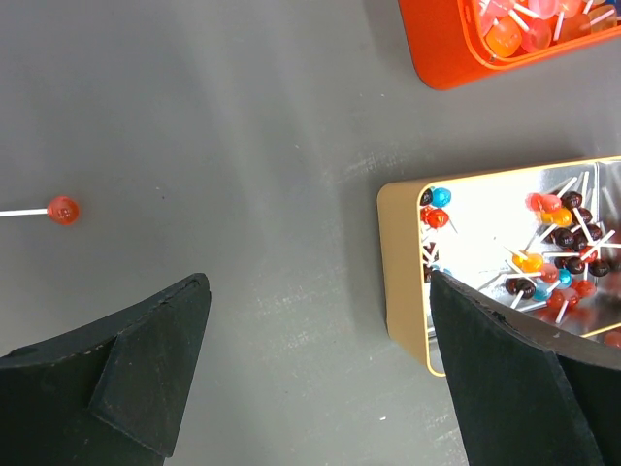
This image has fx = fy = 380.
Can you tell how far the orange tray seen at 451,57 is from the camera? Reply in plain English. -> Seen from the camera, the orange tray seen at 451,57 lies at a depth of 8.4 inches.
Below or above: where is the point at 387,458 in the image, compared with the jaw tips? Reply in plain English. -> In the image, the point at 387,458 is below the jaw tips.
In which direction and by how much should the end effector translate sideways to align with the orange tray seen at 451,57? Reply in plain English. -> Centering the tool tip on the orange tray seen at 451,57 calls for a sideways translation of 2.9 inches right.
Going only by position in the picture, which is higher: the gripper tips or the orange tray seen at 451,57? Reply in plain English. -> The orange tray seen at 451,57 is higher in the picture.
